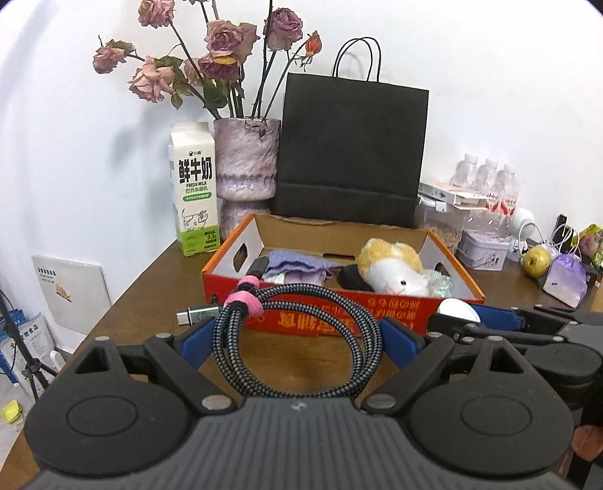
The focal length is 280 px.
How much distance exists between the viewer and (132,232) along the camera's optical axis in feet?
2.142

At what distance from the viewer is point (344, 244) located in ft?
1.641

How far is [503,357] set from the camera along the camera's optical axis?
0.246 ft

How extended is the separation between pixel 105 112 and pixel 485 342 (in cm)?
81.0

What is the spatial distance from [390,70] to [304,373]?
575 mm

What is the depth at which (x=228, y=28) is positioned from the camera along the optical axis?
28.4 cm

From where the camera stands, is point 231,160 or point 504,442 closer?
point 504,442

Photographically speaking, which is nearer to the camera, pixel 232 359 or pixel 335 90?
pixel 232 359

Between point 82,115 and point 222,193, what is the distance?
52.1 cm

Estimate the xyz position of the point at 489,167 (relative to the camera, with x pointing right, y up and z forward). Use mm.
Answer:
(437, 193, 521)

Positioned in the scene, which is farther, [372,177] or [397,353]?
[372,177]

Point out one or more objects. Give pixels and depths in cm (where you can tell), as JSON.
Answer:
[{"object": "black paper bag", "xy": [351, 151], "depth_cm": 45.5}, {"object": "milk carton", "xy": [194, 189], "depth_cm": 44.1}, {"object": "coiled black braided cable", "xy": [302, 332]}, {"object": "red cardboard box", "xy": [407, 312], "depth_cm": 28.5}]

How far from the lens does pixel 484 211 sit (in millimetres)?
535

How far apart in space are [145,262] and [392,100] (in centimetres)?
70.5

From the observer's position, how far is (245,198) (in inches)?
18.79

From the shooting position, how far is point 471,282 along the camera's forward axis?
0.308 m

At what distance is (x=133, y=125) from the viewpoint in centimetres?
54.0

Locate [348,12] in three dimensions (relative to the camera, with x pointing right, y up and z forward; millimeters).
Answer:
(102, 503, 426)
